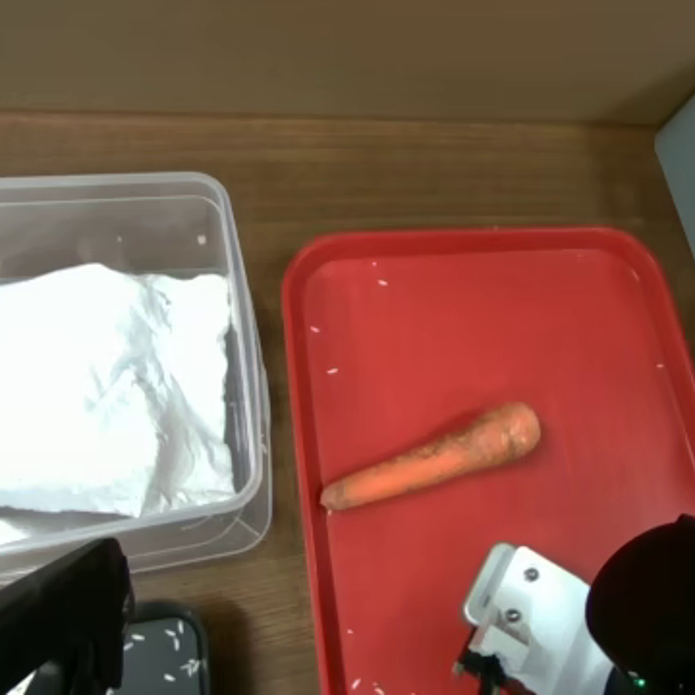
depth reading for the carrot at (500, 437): 397 millimetres
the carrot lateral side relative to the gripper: right
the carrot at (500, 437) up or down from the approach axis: down
